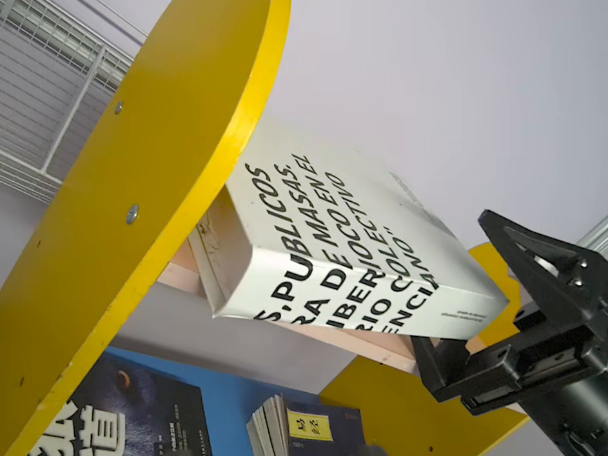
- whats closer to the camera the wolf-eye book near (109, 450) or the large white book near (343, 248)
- The large white book.
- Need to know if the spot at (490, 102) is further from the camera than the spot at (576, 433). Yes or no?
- Yes.
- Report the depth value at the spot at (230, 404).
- 56.2 cm.
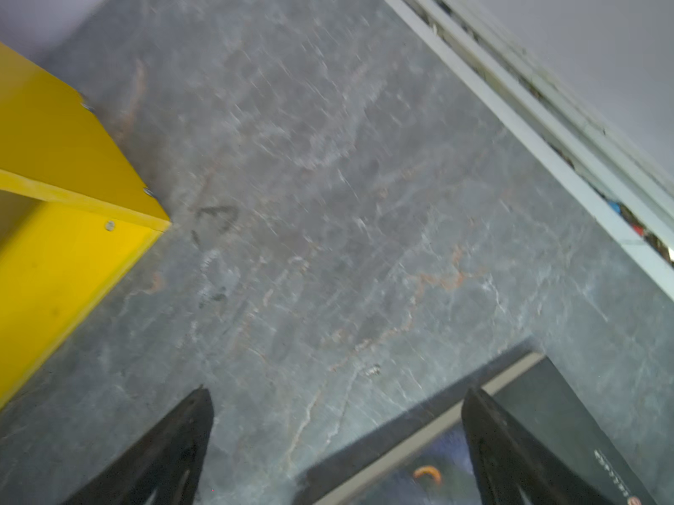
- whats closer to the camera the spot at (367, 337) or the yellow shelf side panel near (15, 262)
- The spot at (367, 337).
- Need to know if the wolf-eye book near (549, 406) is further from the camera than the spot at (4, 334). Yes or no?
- No.
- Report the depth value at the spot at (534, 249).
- 20.2 cm.
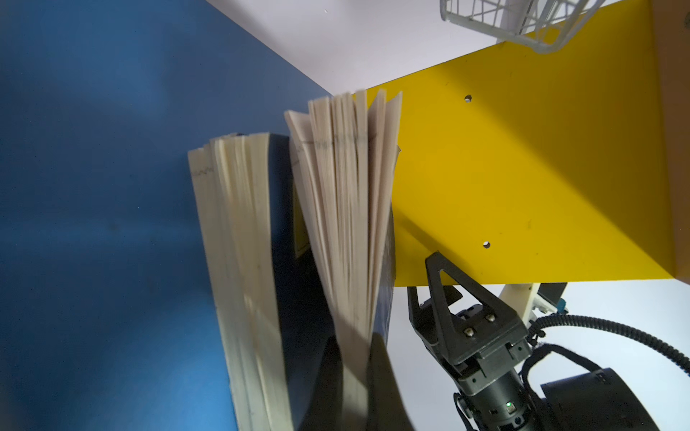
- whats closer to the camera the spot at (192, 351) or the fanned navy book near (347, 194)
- The fanned navy book near (347, 194).
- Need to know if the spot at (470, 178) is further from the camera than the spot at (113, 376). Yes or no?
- Yes.
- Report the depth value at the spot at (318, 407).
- 6.1 cm.
